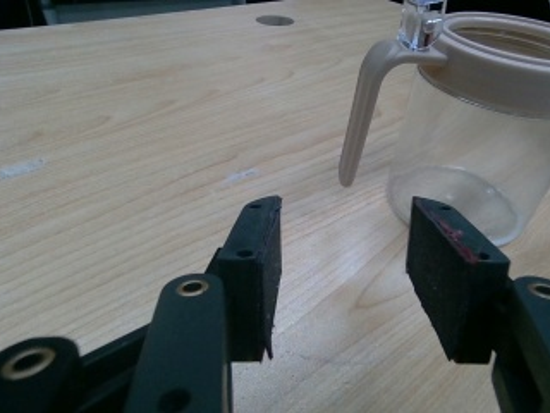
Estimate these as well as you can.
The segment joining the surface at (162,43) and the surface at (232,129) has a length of 19.4 cm.
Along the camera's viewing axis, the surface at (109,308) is 15.7 cm out.
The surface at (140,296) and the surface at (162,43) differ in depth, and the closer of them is the surface at (140,296).
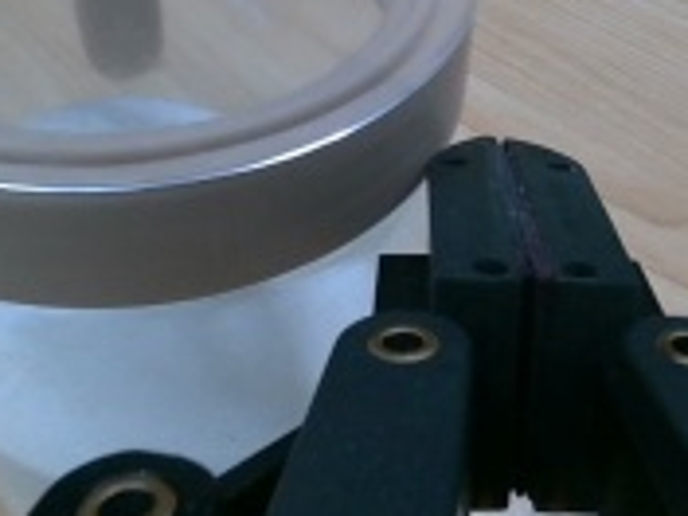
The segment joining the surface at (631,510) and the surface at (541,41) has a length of 19.0 cm.
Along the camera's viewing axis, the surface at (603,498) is 8.1 cm out.
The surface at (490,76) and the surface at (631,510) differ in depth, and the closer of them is the surface at (631,510).
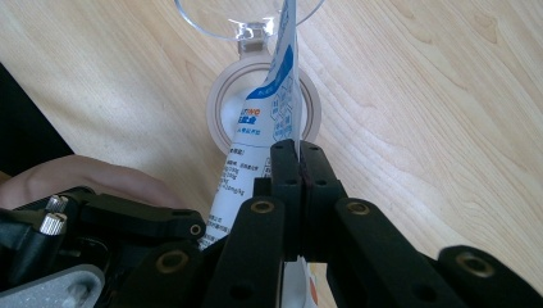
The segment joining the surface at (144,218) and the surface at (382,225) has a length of 10.1 cm.
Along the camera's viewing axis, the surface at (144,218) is 12.3 cm out.
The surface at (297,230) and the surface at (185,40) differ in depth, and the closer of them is the surface at (297,230).
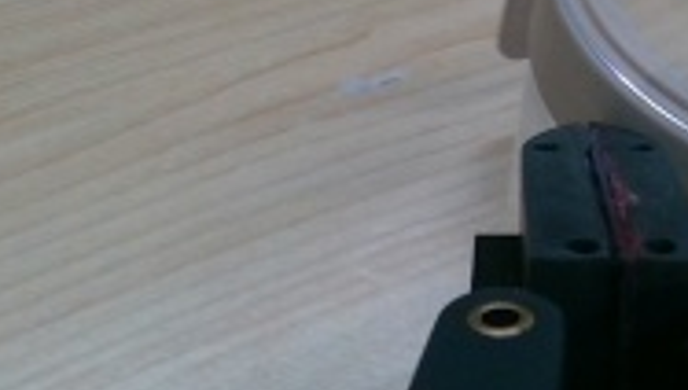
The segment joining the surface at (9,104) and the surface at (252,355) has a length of 9.9 cm.
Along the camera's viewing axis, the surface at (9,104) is 22.5 cm out.
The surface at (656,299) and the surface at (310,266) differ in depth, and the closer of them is the surface at (656,299).
